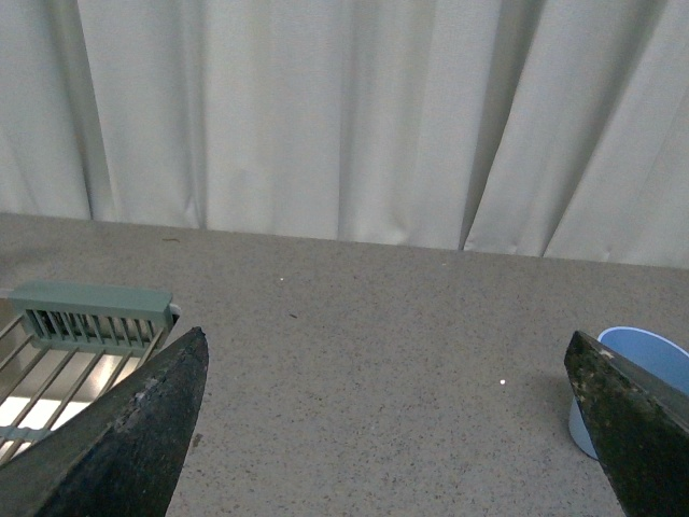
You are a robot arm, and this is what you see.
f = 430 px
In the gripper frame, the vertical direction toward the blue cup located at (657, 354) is down.
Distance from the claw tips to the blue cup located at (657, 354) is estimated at 372 mm.
